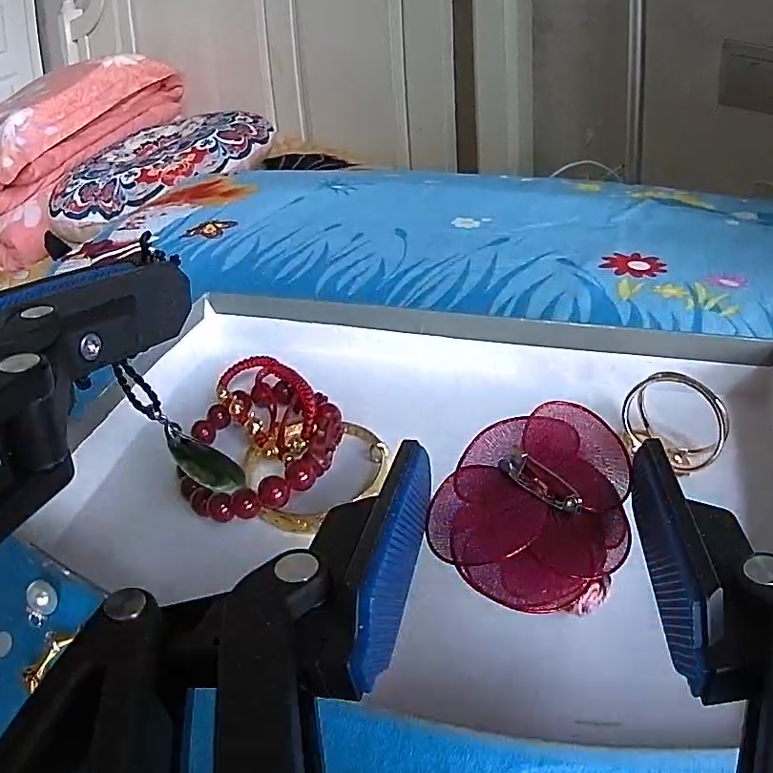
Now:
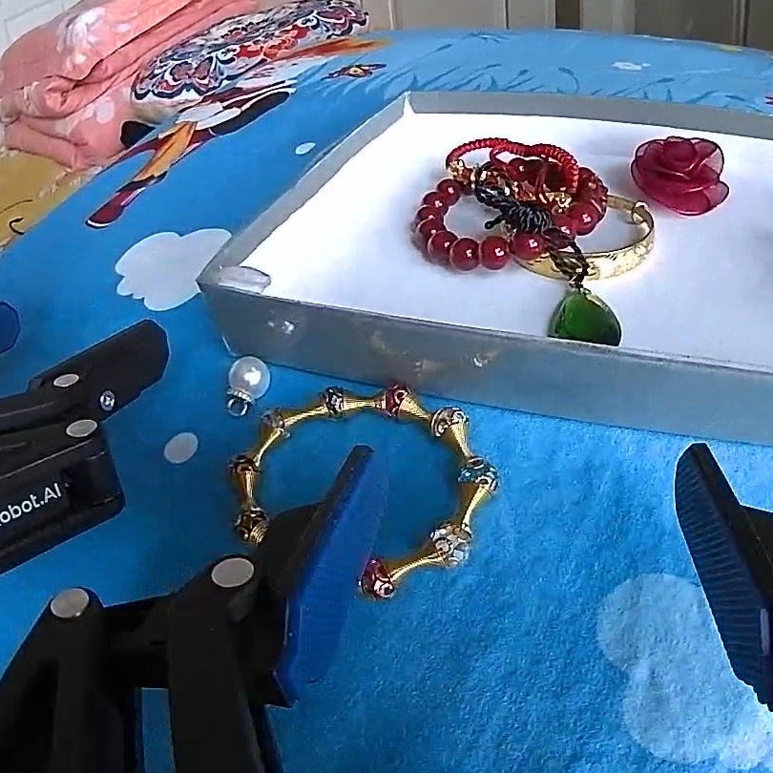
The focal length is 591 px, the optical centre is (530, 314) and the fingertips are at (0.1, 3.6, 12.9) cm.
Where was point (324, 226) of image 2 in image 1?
[109, 451]
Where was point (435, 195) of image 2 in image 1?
[204, 422]
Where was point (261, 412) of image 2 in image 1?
[47, 630]
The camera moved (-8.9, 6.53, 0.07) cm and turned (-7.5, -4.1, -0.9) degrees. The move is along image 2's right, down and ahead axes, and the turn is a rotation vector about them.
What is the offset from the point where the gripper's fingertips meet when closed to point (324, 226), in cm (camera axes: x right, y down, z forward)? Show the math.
Match in image 1: (109, 451)
Lens distortion: too large to triangulate
Depth by eye ~ 23.1 cm
Right of the camera ~ -8.4 cm
Down from the camera ~ -3.6 cm
Offset = (right, down, depth) - fingertips = (-8.4, -3.6, 23.1) - (0.1, 3.6, 12.9) = (-8.5, -7.2, 10.2) cm
Between the fingers? no
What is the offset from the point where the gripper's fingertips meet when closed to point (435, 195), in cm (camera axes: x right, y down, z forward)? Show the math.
Match in image 1: (204, 422)
Lens distortion: too large to triangulate
Depth by eye ~ 24.2 cm
Right of the camera ~ -4.0 cm
Down from the camera ~ -5.0 cm
Offset = (right, down, depth) - fingertips = (-4.0, -5.0, 24.2) - (0.1, 3.6, 12.9) = (-4.1, -8.6, 11.3) cm
Between the fingers? no
